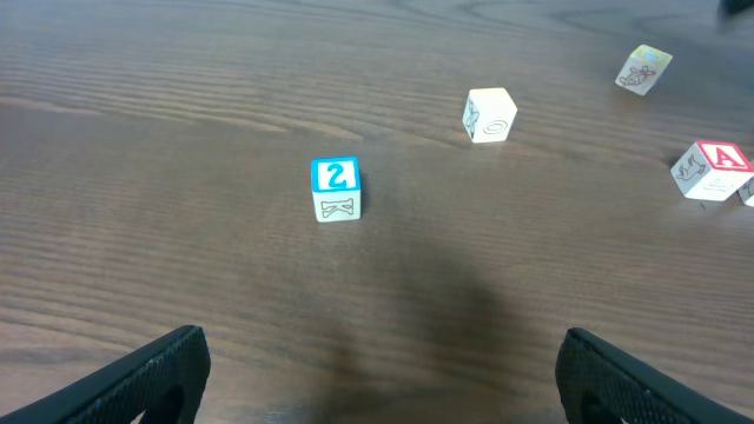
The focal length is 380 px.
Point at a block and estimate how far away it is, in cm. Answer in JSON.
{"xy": [490, 111], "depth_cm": 29.0}
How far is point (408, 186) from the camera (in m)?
0.279
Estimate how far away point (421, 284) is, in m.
0.231
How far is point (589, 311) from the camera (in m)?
0.224
